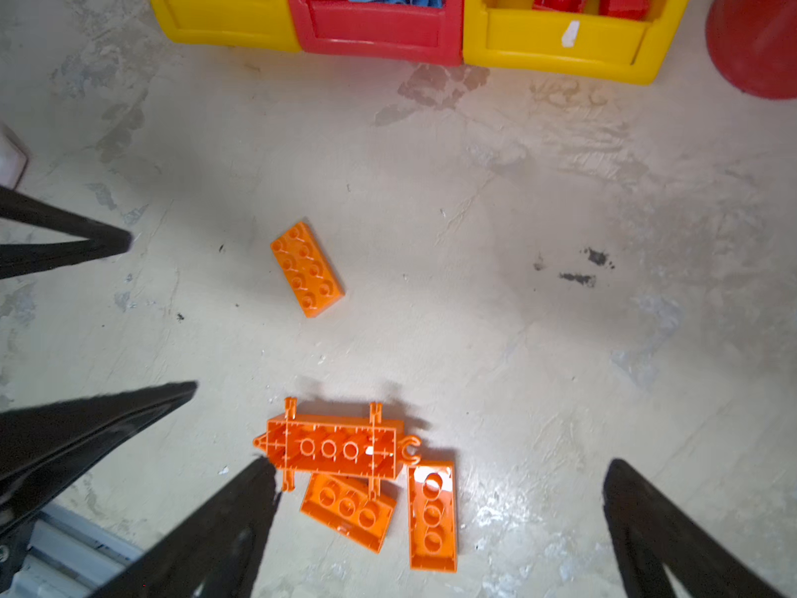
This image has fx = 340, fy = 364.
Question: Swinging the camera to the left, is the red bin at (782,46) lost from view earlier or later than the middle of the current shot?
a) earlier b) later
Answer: a

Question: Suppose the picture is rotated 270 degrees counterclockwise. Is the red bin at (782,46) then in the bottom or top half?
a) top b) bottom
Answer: b

